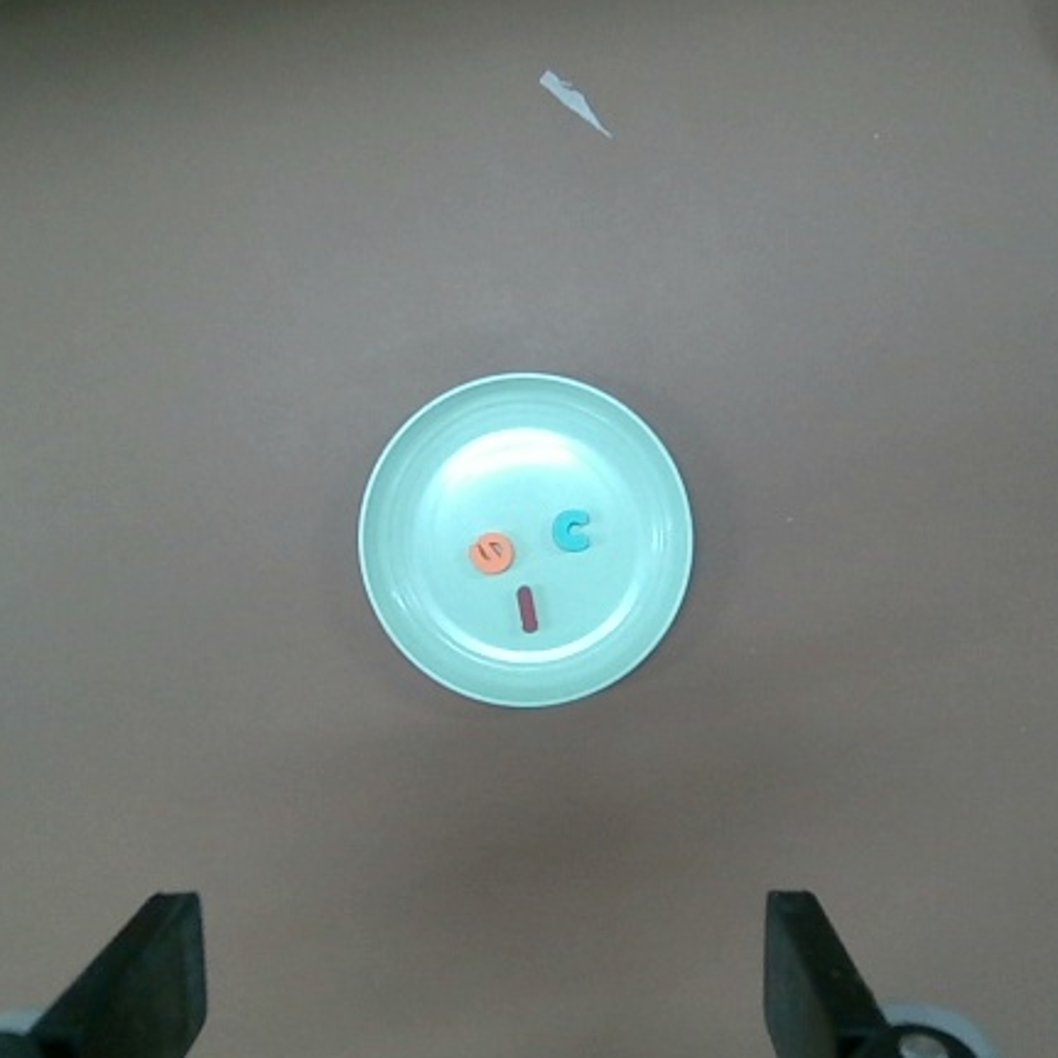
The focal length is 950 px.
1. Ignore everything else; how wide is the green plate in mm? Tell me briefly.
I'd estimate 199 mm.
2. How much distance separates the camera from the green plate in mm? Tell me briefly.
Roughly 573 mm.
